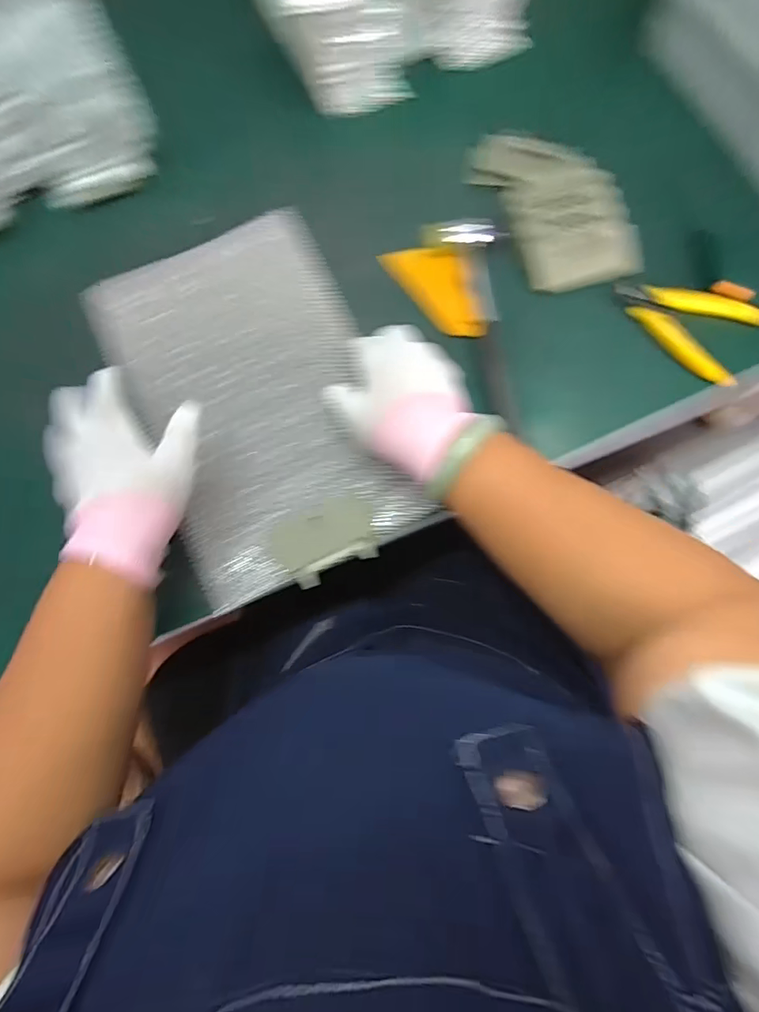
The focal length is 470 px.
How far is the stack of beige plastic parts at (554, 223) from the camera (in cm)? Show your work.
Edge pixels: (506, 133), (596, 285)
Actual span ≈ 16.3 cm
Span in the image = √((596 - 506)² + (285 - 133)²) = 177 px
Depth = focal length · actual span / span in the image = 470 · 16.3 / 177 = 43.3 cm
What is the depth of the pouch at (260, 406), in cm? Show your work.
Edge pixels: (196, 247), (329, 567)
Actual span ≈ 30.8 cm
Span in the image = √((329 - 196)² + (567 - 247)²) = 347 px
Depth = focal length · actual span / span in the image = 470 · 30.8 / 347 = 41.7 cm
